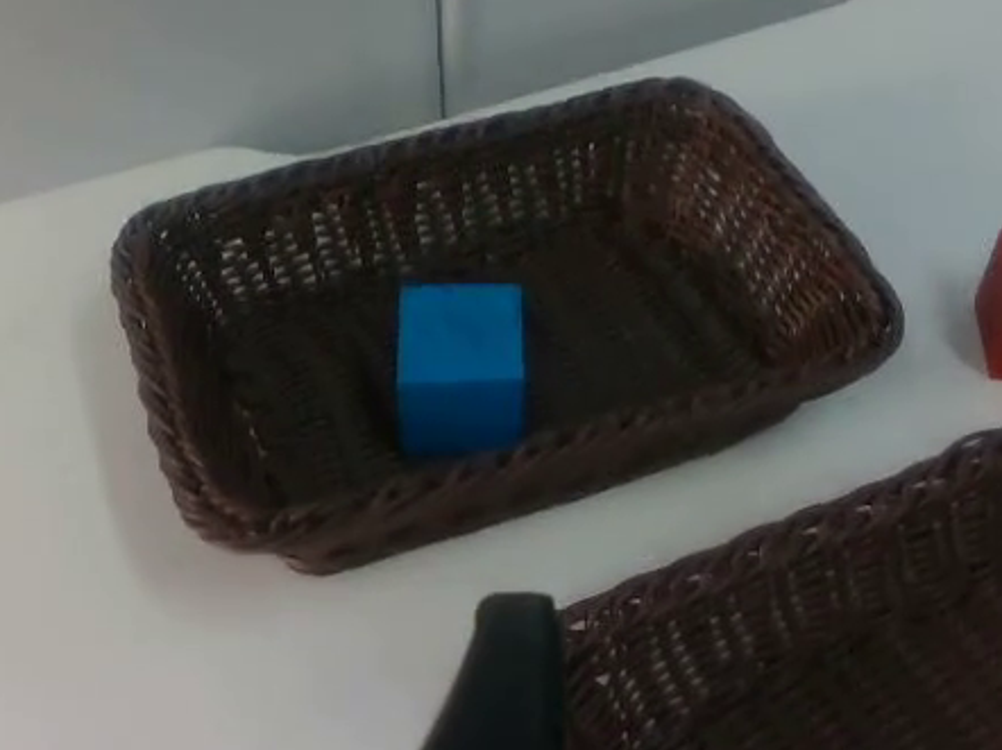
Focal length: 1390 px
Would cropping away the left half of this picture keep the wicker weave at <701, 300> in view?
A: no
B: yes
Answer: B
Horizontally speaking, is the wicker weave between the blue cube at <461, 329> and the left edge of the image?
A: yes
B: no
Answer: B
